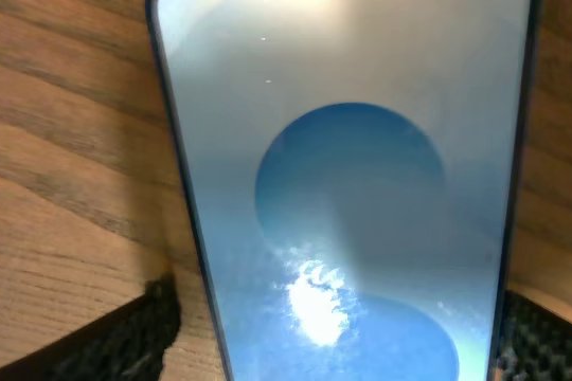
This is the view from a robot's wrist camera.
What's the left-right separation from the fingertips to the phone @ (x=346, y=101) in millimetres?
4 right
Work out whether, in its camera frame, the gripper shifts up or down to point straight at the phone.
up
